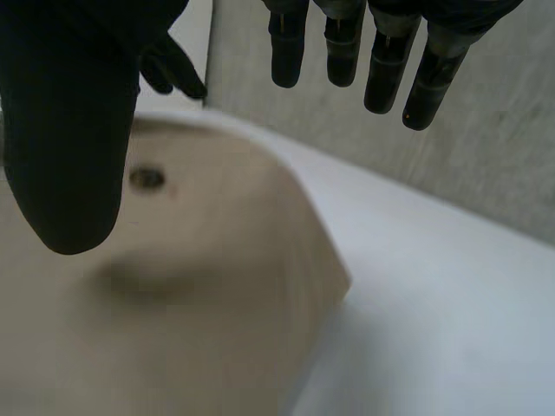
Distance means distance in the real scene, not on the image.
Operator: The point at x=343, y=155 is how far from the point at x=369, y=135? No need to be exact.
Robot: I get 7 cm.
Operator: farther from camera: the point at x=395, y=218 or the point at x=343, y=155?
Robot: The more distant is the point at x=343, y=155.
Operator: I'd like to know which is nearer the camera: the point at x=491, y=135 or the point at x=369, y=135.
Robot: Closer: the point at x=491, y=135
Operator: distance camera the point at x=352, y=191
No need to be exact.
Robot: I'd say 56 cm.
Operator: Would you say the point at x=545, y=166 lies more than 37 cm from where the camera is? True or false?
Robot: True
